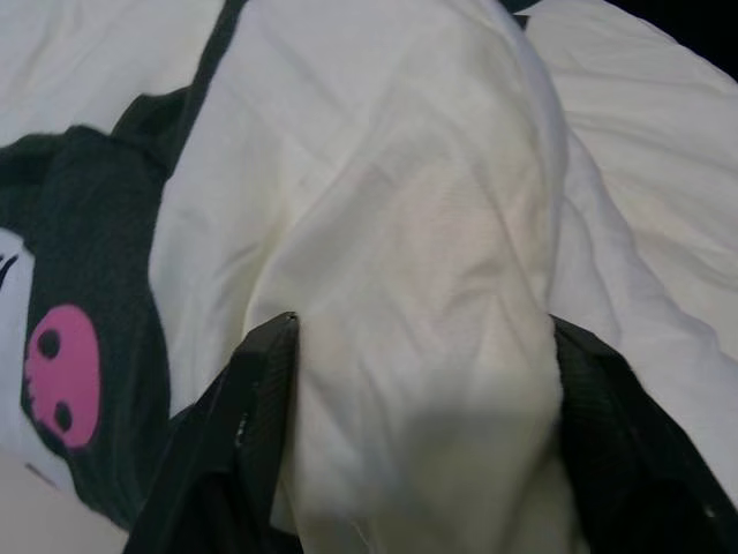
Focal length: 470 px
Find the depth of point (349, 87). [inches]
about 4.5 inches

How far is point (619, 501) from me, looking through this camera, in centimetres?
about 6.9 centimetres

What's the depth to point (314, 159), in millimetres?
about 113 millimetres

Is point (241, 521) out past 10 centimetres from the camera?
no

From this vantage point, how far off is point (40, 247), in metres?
about 0.141 metres

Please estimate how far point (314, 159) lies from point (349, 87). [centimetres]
about 2.1 centimetres

